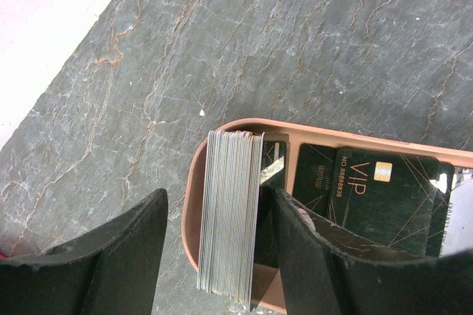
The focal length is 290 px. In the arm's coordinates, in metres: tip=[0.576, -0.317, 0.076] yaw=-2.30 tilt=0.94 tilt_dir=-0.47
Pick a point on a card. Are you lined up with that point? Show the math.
Card: pixel (382, 193)
Where the gripper would land, going straight down: (218, 193)
Error right in the image: about 0.086 m
Error up in the image: about -0.003 m
Image right, in the arm's axes = (cos(yaw), sin(yaw)) = (cos(-2.30), sin(-2.30)) = (-0.666, -0.746)
Image up, in the arm's axes = (-sin(yaw), cos(yaw)) = (0.746, -0.666)
Move = error right * image right + error up * image up = 0.086 * (-0.666, -0.746) + (-0.003) * (0.746, -0.666) = (-0.060, -0.062) m
Goal = tip + move = (0.576, -0.317) + (-0.060, -0.062) = (0.516, -0.379) m
Distance to move = sqrt((-0.060)^2 + (-0.062)^2) = 0.086 m
Lined up (within 0.02 m)? 0.086 >= 0.02, so no
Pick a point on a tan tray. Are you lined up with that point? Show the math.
Tan tray: pixel (272, 295)
Where the gripper would land, going straight down: (218, 193)
Error right in the image: about 0.026 m
Error up in the image: about -0.057 m
Image right, in the arm's axes = (cos(yaw), sin(yaw)) = (cos(-2.30), sin(-2.30)) = (-0.666, -0.746)
Image up, in the arm's axes = (-sin(yaw), cos(yaw)) = (0.746, -0.666)
Move = error right * image right + error up * image up = 0.026 * (-0.666, -0.746) + (-0.057) * (0.746, -0.666) = (-0.060, 0.019) m
Goal = tip + move = (0.576, -0.317) + (-0.060, 0.019) = (0.516, -0.298) m
Distance to move = sqrt((-0.060)^2 + 0.019^2) = 0.063 m
Lined up (within 0.02 m)? 0.063 >= 0.02, so no
